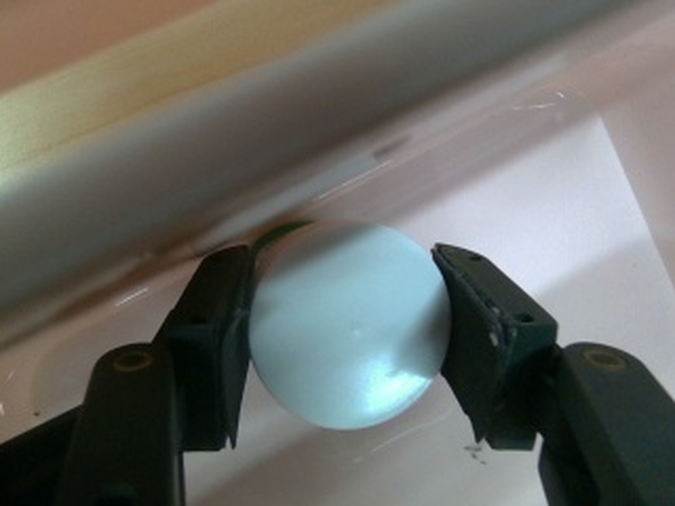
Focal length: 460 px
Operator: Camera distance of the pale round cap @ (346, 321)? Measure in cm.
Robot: 7.4
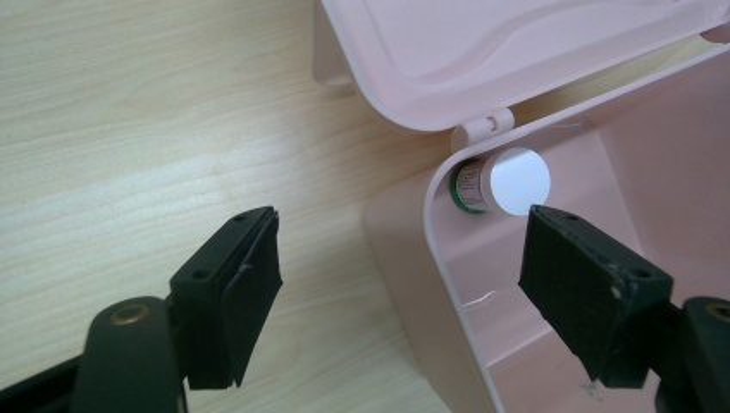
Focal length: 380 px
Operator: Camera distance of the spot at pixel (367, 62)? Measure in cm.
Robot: 14.3
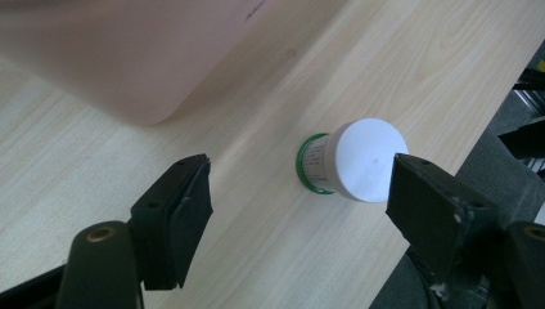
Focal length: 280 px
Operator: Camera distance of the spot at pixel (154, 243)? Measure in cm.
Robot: 6.7
